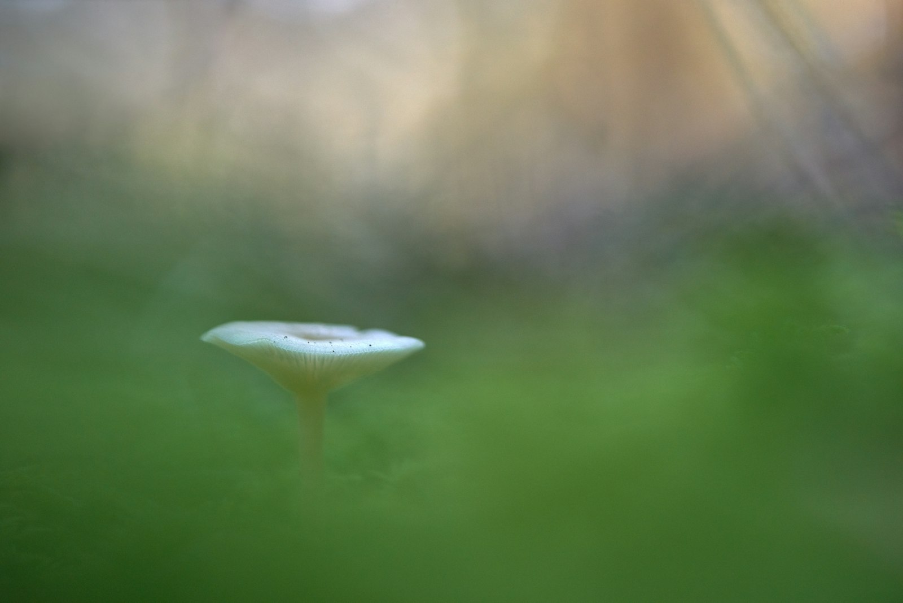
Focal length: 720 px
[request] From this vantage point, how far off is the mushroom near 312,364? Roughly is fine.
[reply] About 13 centimeters.
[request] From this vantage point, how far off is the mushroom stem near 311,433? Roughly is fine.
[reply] About 13 centimeters.
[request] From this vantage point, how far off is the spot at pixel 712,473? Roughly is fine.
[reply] About 9 centimeters.
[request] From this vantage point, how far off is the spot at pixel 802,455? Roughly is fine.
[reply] About 10 centimeters.
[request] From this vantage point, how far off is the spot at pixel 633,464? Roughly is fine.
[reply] About 9 centimeters.
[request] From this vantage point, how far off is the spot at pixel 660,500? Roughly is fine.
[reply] About 9 centimeters.
